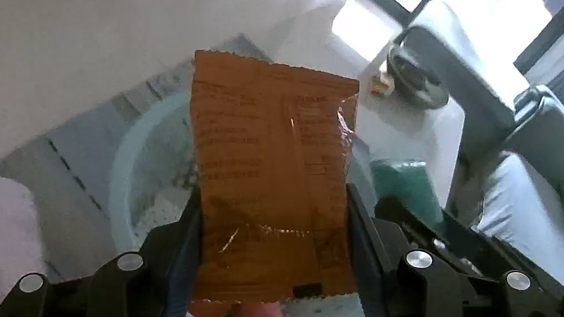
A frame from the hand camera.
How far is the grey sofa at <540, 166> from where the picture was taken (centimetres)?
Approx. 126.4 centimetres

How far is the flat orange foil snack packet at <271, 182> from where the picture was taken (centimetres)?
Approx. 10.6 centimetres

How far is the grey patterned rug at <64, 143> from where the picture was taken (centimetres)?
Approx. 47.5 centimetres

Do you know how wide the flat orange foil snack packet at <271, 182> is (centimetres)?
Approx. 4.7 centimetres

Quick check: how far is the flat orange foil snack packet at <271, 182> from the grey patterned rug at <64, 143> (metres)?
Approx. 0.500 metres

